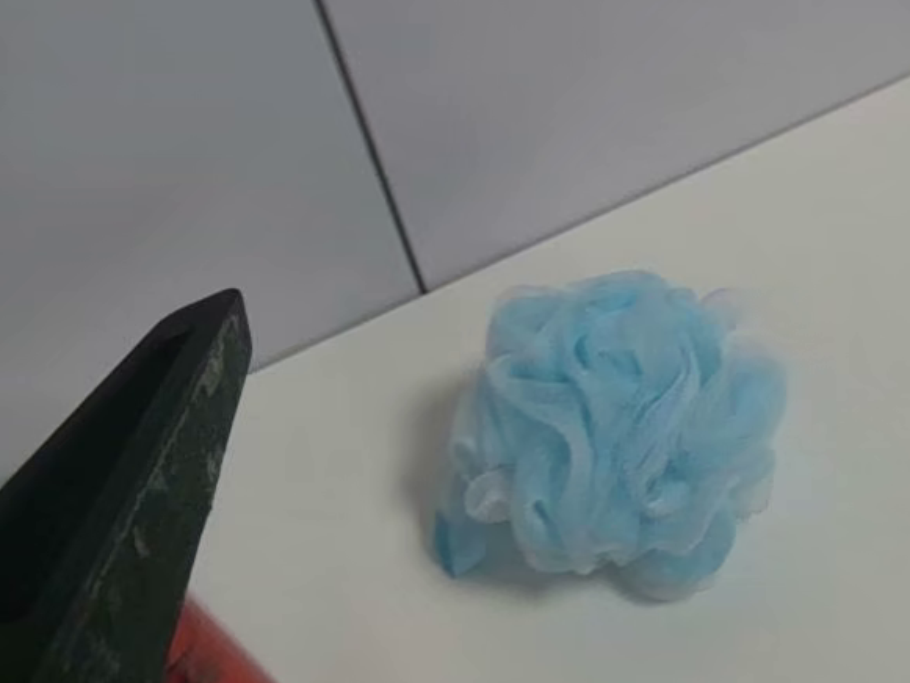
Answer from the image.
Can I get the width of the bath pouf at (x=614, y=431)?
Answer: 13.3 cm
